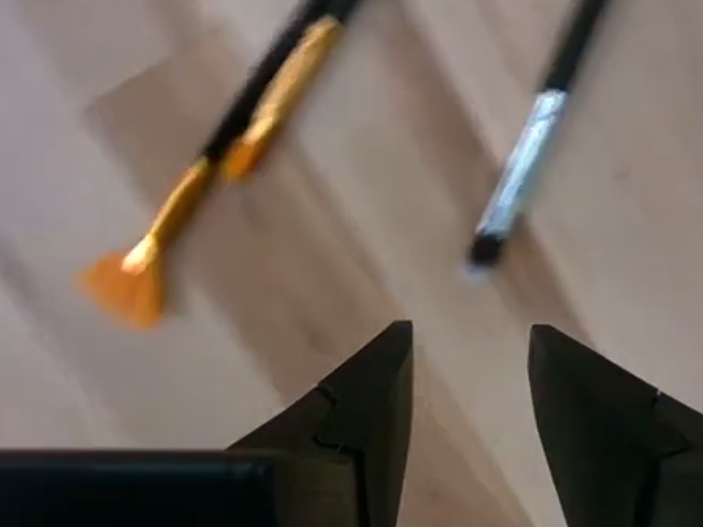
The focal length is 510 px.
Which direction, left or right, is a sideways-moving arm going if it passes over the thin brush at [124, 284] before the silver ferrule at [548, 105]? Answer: right
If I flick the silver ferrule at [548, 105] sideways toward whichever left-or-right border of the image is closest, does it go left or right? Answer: right
